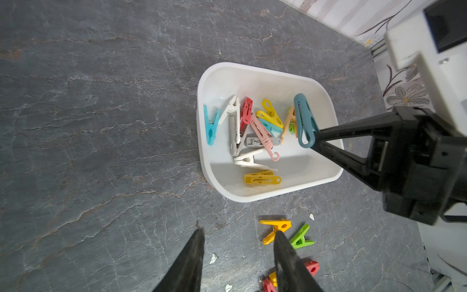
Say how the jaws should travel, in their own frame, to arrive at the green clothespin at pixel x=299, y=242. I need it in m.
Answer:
0.102 m right, then 0.168 m down, then 0.109 m forward.
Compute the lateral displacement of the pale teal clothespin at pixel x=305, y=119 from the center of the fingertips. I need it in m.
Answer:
0.074 m right.
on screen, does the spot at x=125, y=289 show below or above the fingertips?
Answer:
Below.
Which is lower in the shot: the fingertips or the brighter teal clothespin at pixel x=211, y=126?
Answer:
The fingertips.
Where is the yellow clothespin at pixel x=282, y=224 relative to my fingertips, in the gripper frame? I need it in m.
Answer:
0.071 m right, then 0.131 m down, then 0.112 m forward.
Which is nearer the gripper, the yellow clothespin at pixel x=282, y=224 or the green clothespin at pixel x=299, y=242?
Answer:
The yellow clothespin.
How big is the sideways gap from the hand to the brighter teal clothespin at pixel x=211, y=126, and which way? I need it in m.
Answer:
0.037 m left.
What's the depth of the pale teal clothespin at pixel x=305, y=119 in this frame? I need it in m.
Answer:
Approx. 0.177 m.
